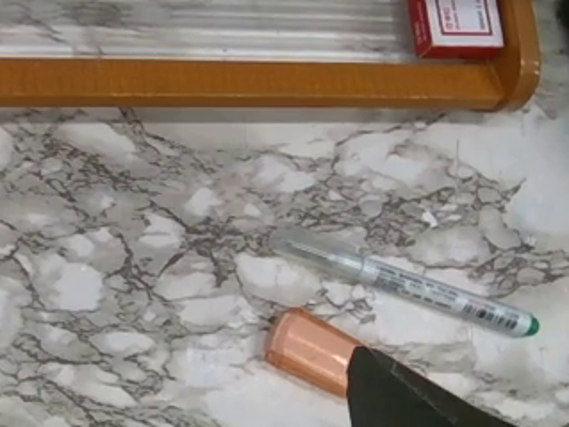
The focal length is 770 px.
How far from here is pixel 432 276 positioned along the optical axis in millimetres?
381

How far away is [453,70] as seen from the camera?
382mm

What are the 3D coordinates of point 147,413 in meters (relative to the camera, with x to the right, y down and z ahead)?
(-0.058, 0.085, 0.317)

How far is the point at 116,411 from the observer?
1.028ft

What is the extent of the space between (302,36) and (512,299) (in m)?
0.162

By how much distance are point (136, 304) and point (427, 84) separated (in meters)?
0.168

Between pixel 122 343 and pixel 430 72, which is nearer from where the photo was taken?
pixel 122 343

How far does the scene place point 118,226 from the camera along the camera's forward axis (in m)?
0.333

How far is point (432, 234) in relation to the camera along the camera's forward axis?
386 mm

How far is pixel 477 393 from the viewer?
1.226 ft

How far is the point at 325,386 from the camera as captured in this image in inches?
13.39

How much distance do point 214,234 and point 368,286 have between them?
0.249 ft

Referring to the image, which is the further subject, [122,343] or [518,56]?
[518,56]

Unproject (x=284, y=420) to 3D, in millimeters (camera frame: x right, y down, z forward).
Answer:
(-1, 91, 338)

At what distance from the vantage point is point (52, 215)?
12.75 inches

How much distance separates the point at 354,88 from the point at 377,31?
53 mm

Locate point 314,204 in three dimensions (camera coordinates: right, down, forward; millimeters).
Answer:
(12, -4, 369)

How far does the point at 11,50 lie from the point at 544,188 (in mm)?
269

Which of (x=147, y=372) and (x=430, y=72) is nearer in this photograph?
(x=147, y=372)

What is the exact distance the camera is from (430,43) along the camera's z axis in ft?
1.223

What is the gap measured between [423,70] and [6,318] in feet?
0.722
